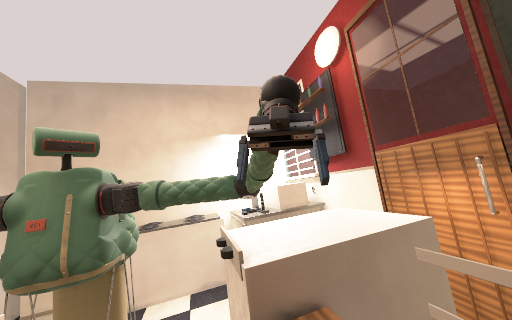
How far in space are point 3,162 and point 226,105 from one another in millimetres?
3126

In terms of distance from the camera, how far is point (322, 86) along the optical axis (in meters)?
2.390

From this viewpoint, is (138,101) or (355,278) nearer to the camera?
(355,278)

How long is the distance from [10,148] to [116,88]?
1.549m

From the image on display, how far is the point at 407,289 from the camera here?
73.9cm

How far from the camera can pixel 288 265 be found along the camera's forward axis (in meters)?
0.620

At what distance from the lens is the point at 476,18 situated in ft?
3.949

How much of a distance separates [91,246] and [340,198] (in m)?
2.367

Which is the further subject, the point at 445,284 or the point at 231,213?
the point at 231,213

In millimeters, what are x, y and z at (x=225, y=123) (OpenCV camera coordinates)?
(-566, -677, 3581)

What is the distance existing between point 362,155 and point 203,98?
277.8cm

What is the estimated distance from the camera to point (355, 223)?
908 millimetres

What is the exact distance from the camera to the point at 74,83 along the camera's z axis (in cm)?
298.1

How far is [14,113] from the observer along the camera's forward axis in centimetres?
272.3

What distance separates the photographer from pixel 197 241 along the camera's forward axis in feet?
8.366

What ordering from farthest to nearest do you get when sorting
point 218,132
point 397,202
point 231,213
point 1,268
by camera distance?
point 218,132 > point 231,213 > point 397,202 > point 1,268

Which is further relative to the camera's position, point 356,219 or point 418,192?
point 418,192

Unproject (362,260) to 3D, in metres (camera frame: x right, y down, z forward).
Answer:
(0.387, 0.365, 0.702)

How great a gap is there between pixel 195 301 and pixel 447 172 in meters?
2.729

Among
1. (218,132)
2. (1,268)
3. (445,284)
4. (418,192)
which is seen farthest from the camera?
(218,132)

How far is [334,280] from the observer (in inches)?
25.89

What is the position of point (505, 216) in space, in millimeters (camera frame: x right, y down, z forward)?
(1430, 324, 1107)

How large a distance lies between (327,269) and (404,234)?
38.3cm
